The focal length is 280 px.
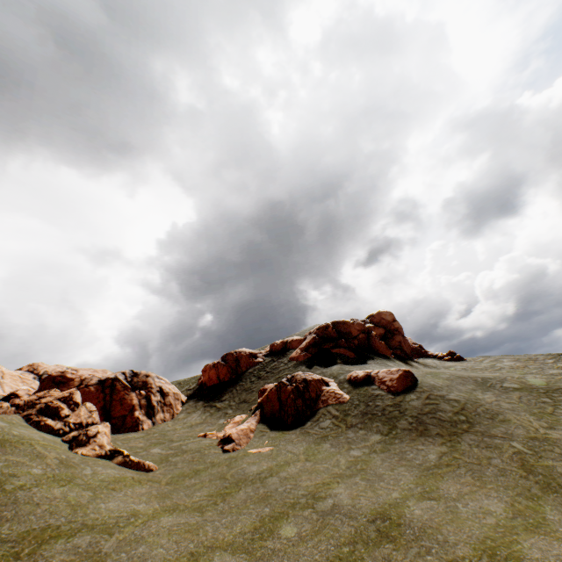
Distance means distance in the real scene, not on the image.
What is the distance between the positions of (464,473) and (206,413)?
20.9m

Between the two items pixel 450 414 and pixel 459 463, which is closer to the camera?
pixel 459 463

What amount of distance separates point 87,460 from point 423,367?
1263 inches

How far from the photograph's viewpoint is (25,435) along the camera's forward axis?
14.1 m

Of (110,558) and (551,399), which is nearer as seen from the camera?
(110,558)

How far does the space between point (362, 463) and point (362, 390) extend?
7.74 meters

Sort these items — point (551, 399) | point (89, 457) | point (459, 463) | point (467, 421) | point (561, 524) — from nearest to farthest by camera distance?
point (561, 524) → point (459, 463) → point (89, 457) → point (467, 421) → point (551, 399)

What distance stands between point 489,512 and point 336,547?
530 cm

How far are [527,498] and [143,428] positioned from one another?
24.7 metres

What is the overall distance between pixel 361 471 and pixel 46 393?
21248mm

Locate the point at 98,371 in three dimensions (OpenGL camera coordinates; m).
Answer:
(-36.90, -18.41, -56.91)

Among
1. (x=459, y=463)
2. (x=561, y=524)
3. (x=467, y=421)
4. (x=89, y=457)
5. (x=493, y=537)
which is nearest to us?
(x=493, y=537)

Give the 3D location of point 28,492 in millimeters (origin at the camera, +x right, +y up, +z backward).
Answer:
(-9363, -7833, -10422)

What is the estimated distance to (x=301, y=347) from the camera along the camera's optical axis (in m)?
31.2

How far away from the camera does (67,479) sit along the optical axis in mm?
11820

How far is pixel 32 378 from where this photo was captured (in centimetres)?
4759

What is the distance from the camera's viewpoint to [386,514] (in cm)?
944

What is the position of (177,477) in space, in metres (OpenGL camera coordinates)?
(-5.17, -9.84, -14.09)

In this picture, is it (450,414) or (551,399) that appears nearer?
(450,414)

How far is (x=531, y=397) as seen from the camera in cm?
1820

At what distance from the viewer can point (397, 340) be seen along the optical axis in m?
39.3

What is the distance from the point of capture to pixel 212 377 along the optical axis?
34188mm

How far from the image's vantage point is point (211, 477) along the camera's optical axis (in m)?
13.9
